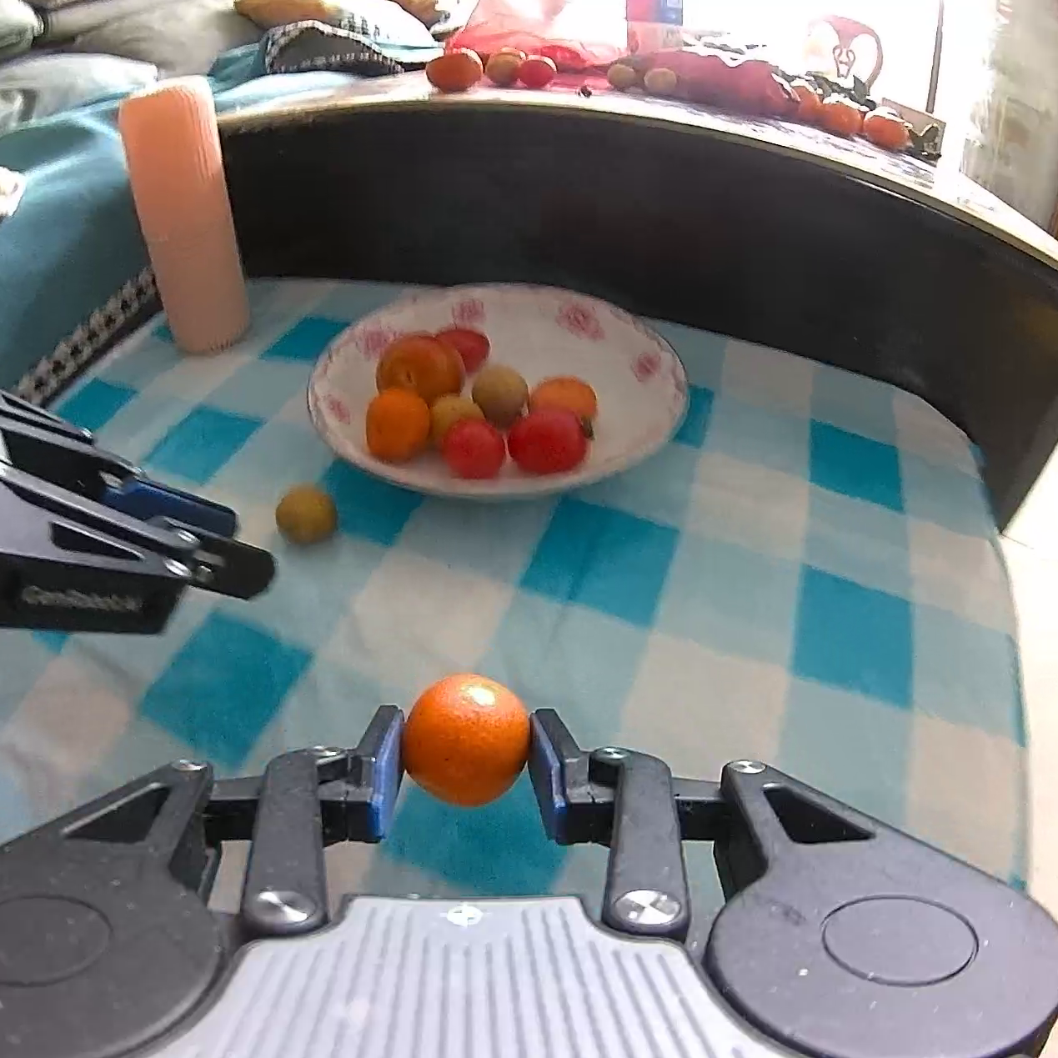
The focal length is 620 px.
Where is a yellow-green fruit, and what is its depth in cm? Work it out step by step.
Location: (304, 513)
Endpoints: (278, 528), (332, 501)
Size in the image = sqrt((332 - 278)^2 + (528 - 501)^2) = 60 px
True size ≈ 2.6 cm
Depth = focal length * true size / size in the image = 620 * 2.6 / 60 = 26.9 cm
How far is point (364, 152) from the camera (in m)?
0.33
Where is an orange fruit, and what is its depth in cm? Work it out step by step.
Location: (467, 731)
Endpoints: (437, 797), (495, 682)
Size in the image = sqrt((495 - 437)^2 + (797 - 682)^2) = 129 px
True size ≈ 2.9 cm
Depth = focal length * true size / size in the image = 620 * 2.9 / 129 = 13.9 cm
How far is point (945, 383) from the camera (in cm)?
28.7
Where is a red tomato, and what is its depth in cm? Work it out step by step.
Location: (545, 442)
Endpoints: (508, 446), (584, 435)
Size in the image = sqrt((584 - 508)^2 + (446 - 435)^2) = 77 px
True size ≈ 3.3 cm
Depth = focal length * true size / size in the image = 620 * 3.3 / 77 = 26.6 cm
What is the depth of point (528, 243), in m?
0.35
